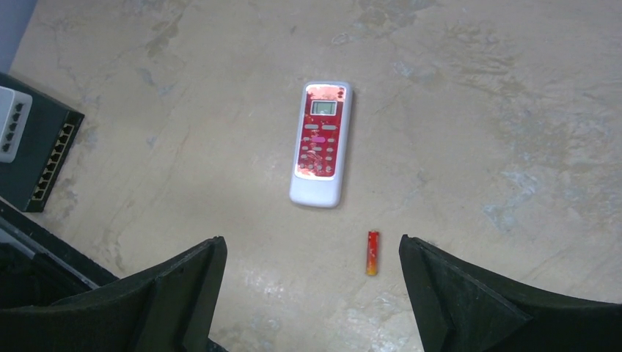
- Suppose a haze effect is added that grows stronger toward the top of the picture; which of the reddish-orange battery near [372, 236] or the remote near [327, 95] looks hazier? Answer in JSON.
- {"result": "the remote"}
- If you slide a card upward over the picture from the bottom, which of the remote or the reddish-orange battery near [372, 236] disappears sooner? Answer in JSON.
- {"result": "the reddish-orange battery"}
